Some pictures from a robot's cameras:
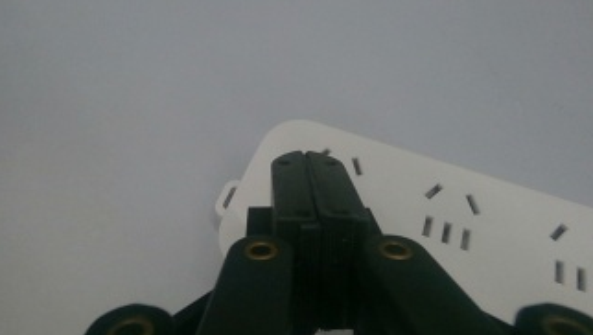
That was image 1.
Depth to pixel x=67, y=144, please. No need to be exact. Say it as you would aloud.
One hundred eighty-six millimetres.

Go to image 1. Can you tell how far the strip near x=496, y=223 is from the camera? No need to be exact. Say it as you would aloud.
One hundred forty-three millimetres.

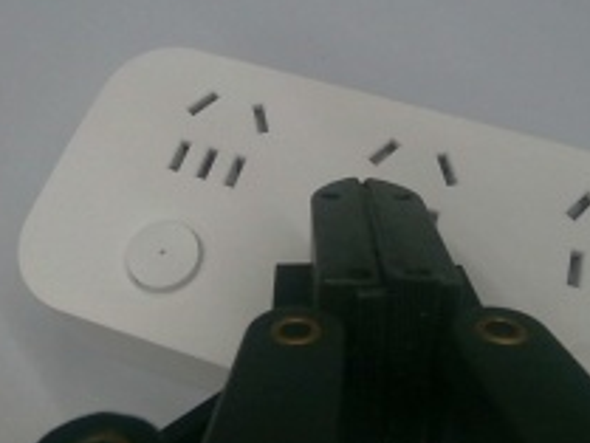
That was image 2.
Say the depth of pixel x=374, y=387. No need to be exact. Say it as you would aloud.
Seventy-six millimetres.

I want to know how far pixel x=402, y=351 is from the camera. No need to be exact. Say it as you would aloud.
Seventy-five millimetres.

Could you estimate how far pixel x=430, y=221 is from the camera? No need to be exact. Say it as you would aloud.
Eighty-five millimetres.

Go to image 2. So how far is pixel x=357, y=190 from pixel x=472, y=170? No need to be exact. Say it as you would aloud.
Forty-five millimetres.

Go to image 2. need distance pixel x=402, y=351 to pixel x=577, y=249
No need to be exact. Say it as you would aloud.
Sixty-four millimetres.

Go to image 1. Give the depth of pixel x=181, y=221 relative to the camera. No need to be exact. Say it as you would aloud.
One hundred sixty-nine millimetres.

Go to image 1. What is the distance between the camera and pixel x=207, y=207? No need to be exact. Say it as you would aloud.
One hundred seventy-four millimetres.

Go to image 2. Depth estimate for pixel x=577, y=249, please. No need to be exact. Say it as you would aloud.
One hundred twenty-two millimetres.

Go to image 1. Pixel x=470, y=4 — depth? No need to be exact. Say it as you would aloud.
Two hundred fifty-four millimetres.

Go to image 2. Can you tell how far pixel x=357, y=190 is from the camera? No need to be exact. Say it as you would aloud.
Ninety-four millimetres.

